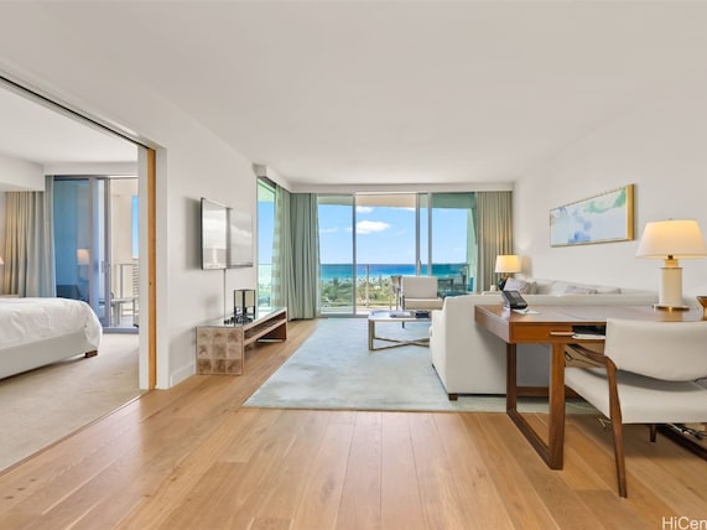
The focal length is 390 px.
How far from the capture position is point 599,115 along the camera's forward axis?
3.43 m

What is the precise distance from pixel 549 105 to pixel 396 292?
12.6ft

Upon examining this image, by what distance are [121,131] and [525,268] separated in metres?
5.50

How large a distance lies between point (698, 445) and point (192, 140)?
14.0 feet

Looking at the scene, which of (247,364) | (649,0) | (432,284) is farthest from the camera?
(432,284)

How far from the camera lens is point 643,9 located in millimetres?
1952

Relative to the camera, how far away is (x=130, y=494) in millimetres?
1783

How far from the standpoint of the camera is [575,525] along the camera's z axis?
59.1 inches

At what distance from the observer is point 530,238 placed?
584cm

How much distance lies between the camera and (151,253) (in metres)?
3.21

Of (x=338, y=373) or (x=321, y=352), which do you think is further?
(x=321, y=352)

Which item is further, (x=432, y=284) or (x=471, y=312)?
(x=432, y=284)

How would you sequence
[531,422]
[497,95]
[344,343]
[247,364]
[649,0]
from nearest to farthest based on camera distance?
[649,0] → [531,422] → [497,95] → [247,364] → [344,343]

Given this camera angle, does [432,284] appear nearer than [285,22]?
No

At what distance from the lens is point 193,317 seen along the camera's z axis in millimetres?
3698

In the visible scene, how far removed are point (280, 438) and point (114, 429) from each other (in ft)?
3.55

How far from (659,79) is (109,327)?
6906 millimetres

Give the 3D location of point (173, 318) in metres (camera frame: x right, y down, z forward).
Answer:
(-1.51, 0.46, 3.33)

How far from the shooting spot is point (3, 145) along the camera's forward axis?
4.61 metres

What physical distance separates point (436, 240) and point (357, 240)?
1436 mm

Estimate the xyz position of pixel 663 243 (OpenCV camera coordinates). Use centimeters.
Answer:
(188, -13, 227)

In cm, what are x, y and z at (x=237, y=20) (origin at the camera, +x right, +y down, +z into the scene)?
(-62, -132, 211)

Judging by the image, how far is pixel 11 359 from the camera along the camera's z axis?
3452 millimetres
